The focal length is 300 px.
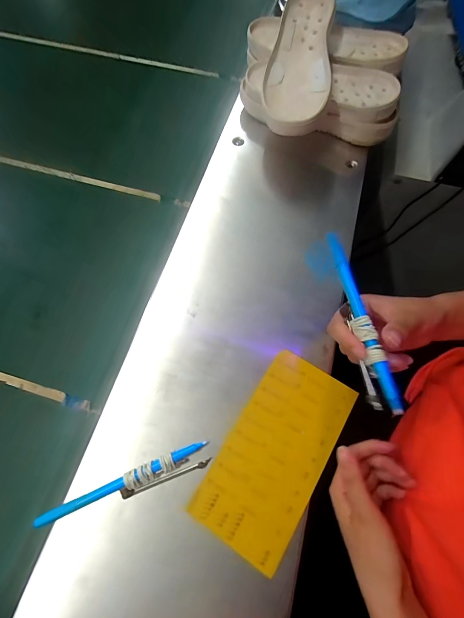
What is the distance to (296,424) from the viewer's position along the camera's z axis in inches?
13.00

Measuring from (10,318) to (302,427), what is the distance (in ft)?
1.298

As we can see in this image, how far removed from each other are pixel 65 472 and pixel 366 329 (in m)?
0.376

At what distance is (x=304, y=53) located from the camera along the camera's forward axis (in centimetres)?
42.4

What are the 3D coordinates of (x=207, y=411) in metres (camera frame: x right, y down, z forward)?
(-0.026, 0.112, 0.337)

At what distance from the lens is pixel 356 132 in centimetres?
44.2

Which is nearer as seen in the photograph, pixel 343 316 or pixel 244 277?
pixel 343 316

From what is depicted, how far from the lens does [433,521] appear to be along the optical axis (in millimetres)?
266

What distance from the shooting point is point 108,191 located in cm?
47.0

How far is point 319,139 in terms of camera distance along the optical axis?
0.483 m

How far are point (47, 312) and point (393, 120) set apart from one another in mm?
566

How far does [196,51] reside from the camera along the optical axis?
0.851 metres

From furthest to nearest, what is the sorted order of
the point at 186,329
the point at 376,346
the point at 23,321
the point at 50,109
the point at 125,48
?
the point at 125,48, the point at 50,109, the point at 23,321, the point at 186,329, the point at 376,346

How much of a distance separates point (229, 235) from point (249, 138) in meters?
0.240

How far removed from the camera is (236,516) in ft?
0.995

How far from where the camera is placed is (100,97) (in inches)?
21.60

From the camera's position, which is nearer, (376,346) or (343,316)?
(376,346)

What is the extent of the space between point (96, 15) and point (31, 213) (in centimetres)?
81.1

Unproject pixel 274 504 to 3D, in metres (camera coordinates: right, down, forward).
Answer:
(0.042, 0.192, 0.305)

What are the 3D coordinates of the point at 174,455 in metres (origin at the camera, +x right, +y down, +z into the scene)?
(-0.058, 0.148, 0.314)

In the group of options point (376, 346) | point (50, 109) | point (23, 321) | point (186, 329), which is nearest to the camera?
point (376, 346)

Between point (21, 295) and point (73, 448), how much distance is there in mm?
213
